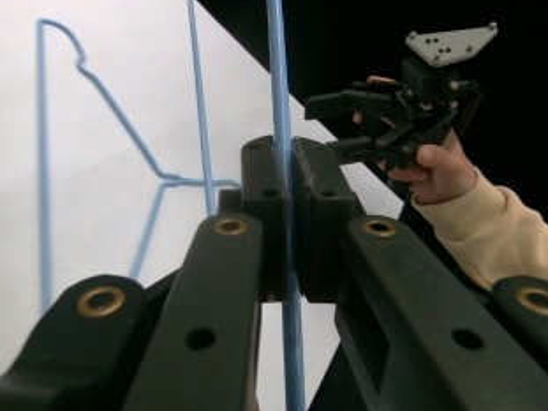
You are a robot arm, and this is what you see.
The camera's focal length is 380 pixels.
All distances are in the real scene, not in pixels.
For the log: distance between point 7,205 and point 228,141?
I'd say 9.4 inches.
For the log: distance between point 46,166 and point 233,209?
I'd say 10.5 inches.
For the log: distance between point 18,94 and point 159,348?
I'd say 14.1 inches.
